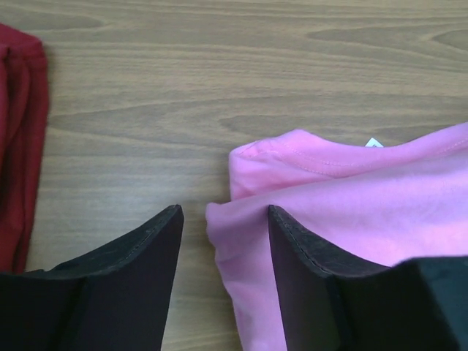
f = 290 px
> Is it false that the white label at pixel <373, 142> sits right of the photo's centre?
no
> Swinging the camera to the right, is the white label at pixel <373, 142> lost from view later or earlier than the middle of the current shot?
later
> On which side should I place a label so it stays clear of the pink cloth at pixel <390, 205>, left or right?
left
